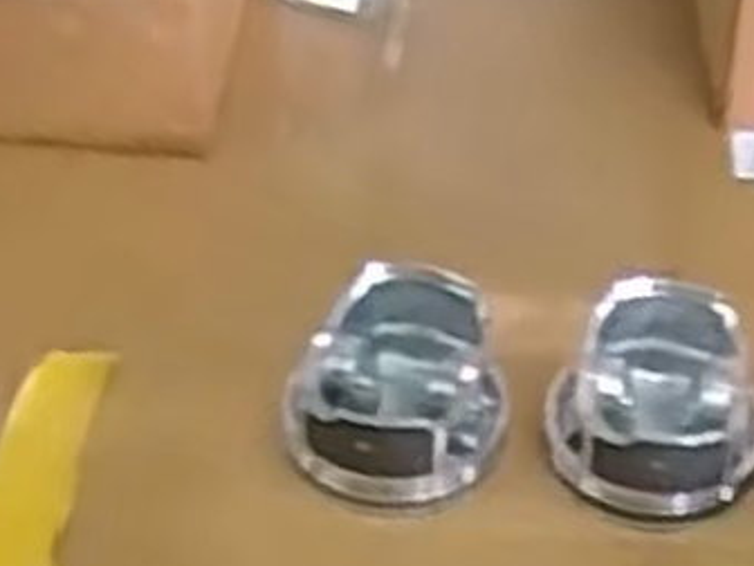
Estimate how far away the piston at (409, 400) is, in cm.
67.6
